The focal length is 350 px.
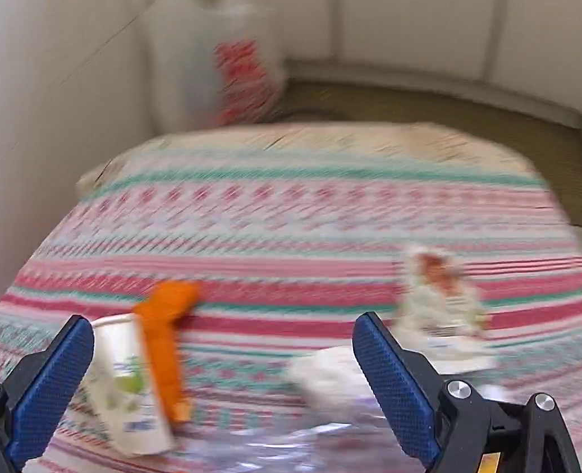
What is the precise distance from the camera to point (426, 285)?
23.4 centimetres

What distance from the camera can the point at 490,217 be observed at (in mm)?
280

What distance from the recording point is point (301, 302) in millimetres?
241

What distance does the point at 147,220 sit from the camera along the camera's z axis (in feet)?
0.94

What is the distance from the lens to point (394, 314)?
0.23m

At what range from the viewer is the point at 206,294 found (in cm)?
24.6

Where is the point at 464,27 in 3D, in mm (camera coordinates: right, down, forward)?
(430, -466, 622)

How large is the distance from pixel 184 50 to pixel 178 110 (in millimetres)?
125

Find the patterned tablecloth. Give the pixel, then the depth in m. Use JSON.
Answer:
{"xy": [315, 220], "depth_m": 0.282}

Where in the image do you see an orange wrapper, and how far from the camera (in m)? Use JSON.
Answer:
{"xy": [166, 343], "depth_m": 0.201}

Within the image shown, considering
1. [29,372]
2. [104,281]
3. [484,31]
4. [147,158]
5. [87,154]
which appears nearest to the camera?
[29,372]

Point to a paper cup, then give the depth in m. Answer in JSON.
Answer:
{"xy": [124, 394], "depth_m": 0.144}

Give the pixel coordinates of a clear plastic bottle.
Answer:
[287,455]

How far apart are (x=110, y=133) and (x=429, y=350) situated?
0.60 m

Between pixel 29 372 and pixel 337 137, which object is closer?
pixel 29 372

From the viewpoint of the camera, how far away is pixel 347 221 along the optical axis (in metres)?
0.28

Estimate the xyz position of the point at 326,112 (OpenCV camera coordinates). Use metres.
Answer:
(0.091, -0.289, 0.779)

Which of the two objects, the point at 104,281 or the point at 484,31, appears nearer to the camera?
the point at 104,281

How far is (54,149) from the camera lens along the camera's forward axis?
0.42 metres

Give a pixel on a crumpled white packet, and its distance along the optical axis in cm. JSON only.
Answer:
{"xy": [438, 304], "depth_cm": 23.0}

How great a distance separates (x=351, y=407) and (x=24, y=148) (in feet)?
1.60

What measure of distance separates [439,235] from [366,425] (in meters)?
0.16
